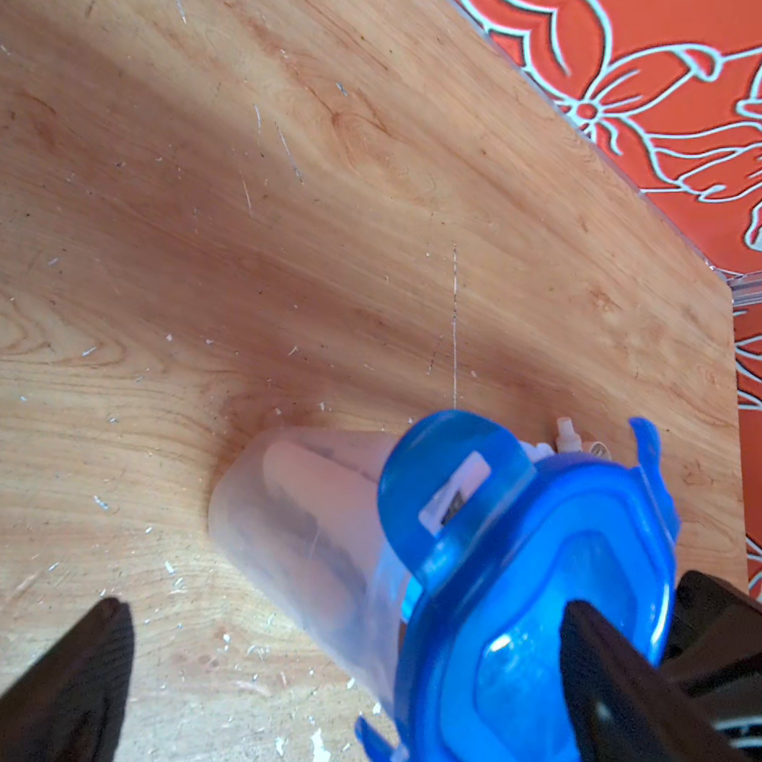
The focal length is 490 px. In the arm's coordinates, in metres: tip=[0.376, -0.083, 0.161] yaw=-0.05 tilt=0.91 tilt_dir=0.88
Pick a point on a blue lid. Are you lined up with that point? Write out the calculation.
Blue lid: pixel (538, 605)
Spot straight below the gripper: (151, 537)
Offset right in the picture: about 0.047 m
Offset up in the picture: about -0.002 m
Picture right, in the arm's axes = (cos(yaw), sin(yaw)) = (cos(-0.05), sin(-0.05)) = (0.999, -0.050)
Picture up, in the arm's axes = (-sin(yaw), cos(yaw)) = (0.050, 0.999)
Move = offset right * picture right + offset up * picture up = 0.047 * (0.999, -0.050) + (-0.002) * (0.050, 0.999) = (0.047, -0.004) m
New position = tip + move = (0.376, -0.083) + (0.047, -0.004) = (0.423, -0.087) m
Length of the move = sqrt(0.047^2 + (-0.004)^2) = 0.047 m
Lined up (within 0.02 m)? 0.047 >= 0.02, so no
